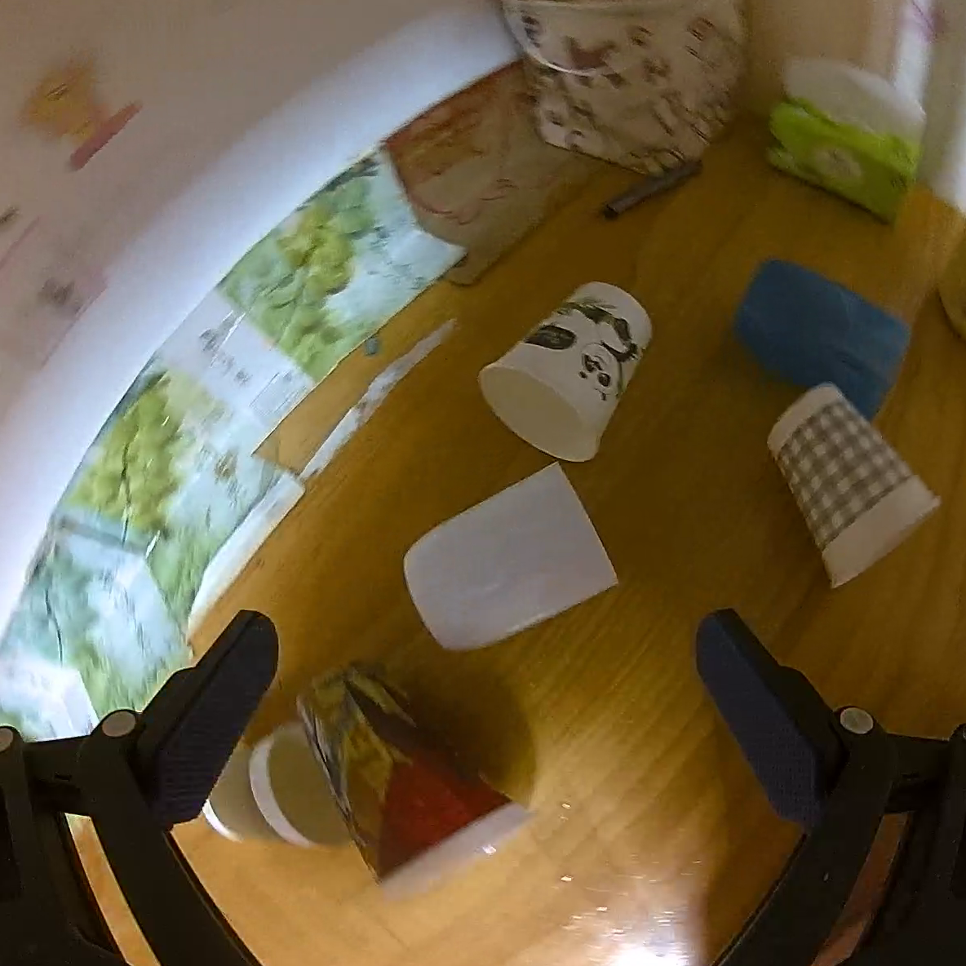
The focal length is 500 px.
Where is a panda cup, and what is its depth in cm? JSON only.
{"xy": [574, 372], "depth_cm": 23.5}
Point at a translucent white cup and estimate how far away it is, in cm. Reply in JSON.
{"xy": [509, 572], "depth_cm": 22.2}
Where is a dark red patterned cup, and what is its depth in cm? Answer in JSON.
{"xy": [399, 776], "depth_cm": 18.2}
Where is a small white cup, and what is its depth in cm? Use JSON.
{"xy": [272, 792], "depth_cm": 19.0}
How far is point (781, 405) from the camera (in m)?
0.263
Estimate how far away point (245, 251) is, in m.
0.290
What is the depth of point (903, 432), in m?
0.231
